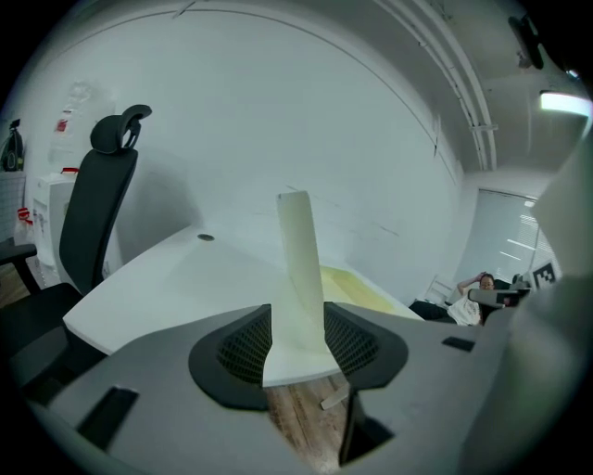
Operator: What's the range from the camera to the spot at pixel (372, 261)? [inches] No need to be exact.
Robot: Measured from the camera, the spot at pixel (372, 261) is 39 inches away.
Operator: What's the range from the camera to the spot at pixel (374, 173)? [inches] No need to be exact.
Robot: Measured from the camera, the spot at pixel (374, 173) is 32 inches away.
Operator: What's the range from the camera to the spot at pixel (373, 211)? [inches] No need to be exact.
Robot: Measured from the camera, the spot at pixel (373, 211) is 34 inches away.
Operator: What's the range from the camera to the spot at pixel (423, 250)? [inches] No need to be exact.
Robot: Measured from the camera, the spot at pixel (423, 250) is 50 inches away.
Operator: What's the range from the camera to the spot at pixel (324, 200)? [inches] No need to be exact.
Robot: Measured from the camera, the spot at pixel (324, 200) is 29 inches away.
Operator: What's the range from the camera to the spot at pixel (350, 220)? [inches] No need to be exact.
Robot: Measured from the camera, the spot at pixel (350, 220) is 33 inches away.
